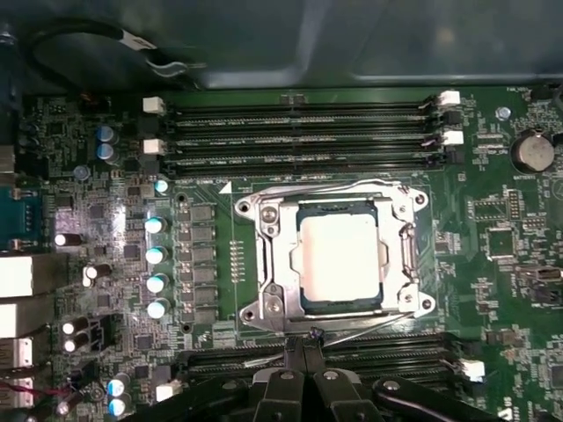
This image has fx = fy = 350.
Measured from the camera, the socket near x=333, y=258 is 0.177m away.
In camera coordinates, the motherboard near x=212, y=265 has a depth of 0.179m.
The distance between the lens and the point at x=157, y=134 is 0.167m.
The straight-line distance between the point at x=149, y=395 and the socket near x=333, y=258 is 0.116m.
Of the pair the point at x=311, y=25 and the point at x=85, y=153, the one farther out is the point at x=85, y=153.
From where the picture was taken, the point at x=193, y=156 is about 0.180m away.
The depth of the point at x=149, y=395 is 0.175m.
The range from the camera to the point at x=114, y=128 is 0.181m.
